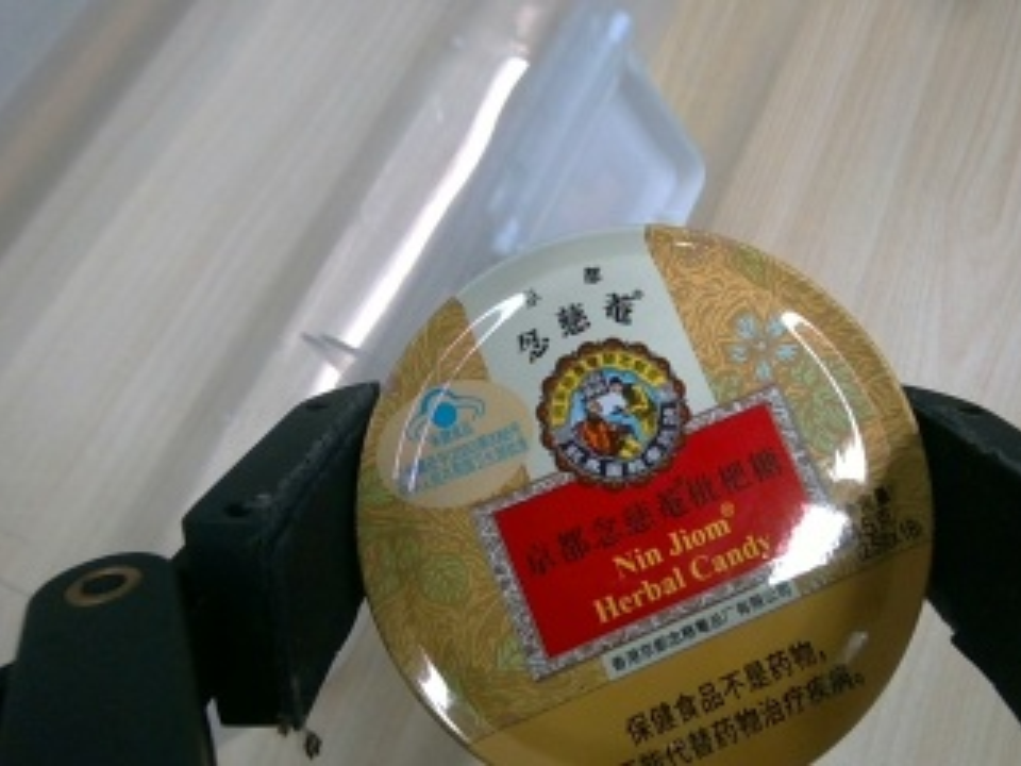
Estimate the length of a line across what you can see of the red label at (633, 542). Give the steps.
Physical size ≈ 3.4 cm
Endpoints: (522, 588), (796, 475)
Size in pixels = √((796 − 522)² + (588 − 475)²) = 296 px
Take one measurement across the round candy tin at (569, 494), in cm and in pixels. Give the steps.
Physical size ≈ 6.6 cm
Endpoints: (362, 494), (930, 494)
Size in pixels = 930 − 362 = 568 px
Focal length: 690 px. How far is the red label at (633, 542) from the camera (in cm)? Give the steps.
Distance from the camera = focal length × physical size / size in pixels = 690 × 3.4 / 296 = 7.9 cm
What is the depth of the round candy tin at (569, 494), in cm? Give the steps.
Distance from the camera = focal length × physical size / size in pixels = 690 × 6.6 / 568 = 8.0 cm
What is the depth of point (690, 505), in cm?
7.8
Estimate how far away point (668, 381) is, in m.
0.080
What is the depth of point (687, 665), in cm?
7.6
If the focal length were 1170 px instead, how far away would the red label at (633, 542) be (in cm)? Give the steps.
Distance from the camera = focal length × physical size / size in pixels = 1170 × 3.4 / 296 = 13.4 cm
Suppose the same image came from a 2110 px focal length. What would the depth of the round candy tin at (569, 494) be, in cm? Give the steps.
Distance from the camera = focal length × physical size / size in pixels = 2110 × 6.6 / 568 = 24.5 cm
